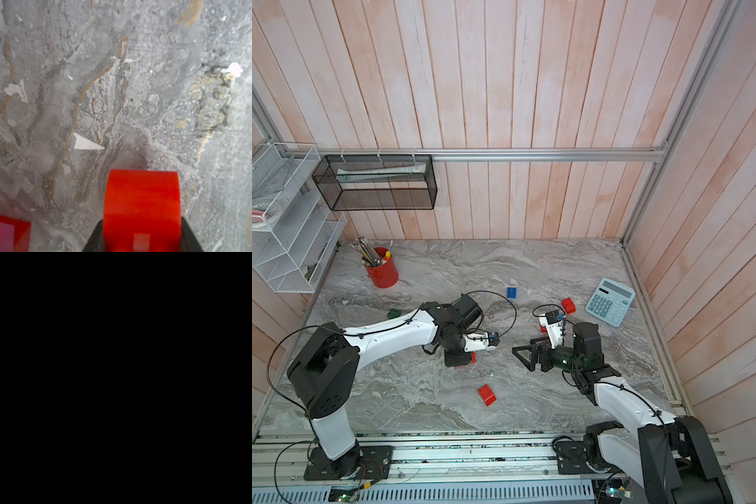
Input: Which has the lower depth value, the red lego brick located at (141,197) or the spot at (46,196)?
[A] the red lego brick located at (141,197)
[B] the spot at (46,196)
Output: A
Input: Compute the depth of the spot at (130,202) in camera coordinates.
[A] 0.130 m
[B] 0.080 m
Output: B
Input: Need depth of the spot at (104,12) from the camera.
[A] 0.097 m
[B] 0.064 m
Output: A
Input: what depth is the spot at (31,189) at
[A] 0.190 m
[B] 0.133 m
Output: B
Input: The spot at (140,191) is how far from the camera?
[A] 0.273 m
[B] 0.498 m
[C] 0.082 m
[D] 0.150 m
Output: C
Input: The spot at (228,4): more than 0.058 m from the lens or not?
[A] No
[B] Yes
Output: B
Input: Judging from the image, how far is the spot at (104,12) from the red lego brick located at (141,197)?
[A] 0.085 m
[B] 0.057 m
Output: A
